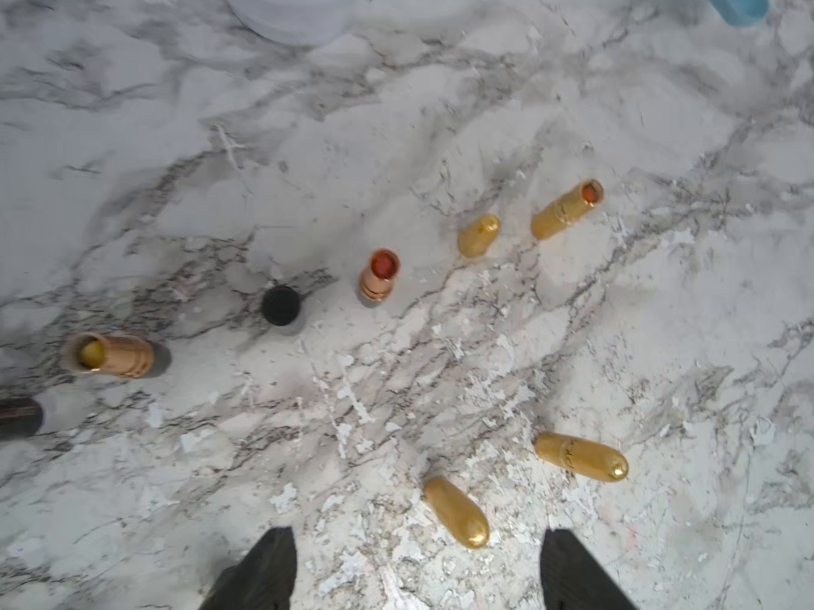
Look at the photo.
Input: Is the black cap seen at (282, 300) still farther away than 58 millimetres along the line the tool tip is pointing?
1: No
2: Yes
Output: 2
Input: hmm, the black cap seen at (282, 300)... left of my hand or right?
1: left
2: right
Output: 1
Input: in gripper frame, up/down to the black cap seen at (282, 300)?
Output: up: 3 millimetres
